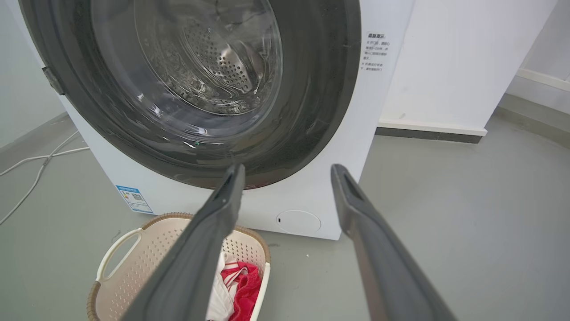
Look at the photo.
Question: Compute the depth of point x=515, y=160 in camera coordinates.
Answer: 869 millimetres

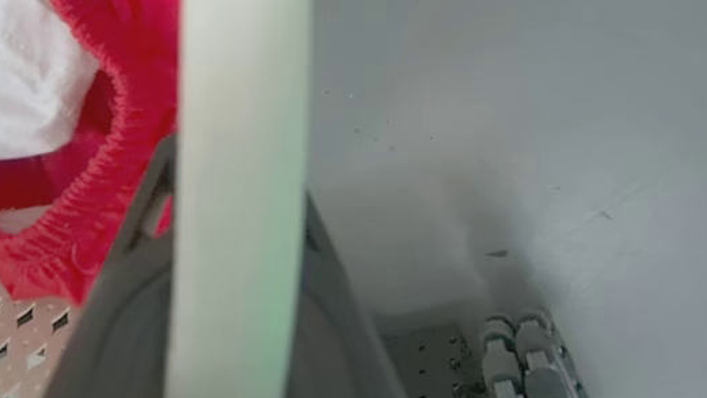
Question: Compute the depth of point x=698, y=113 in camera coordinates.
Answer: 499 millimetres

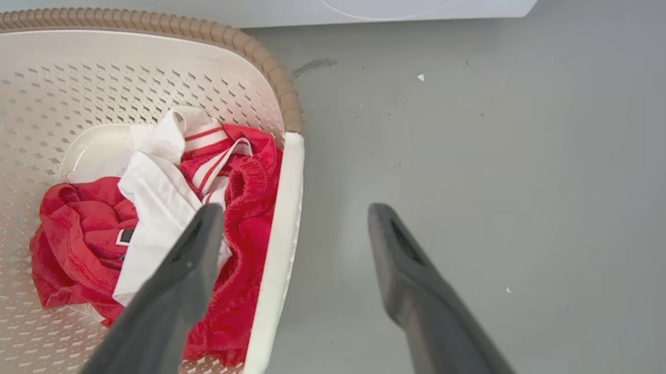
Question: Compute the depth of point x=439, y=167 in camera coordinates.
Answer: 347 millimetres

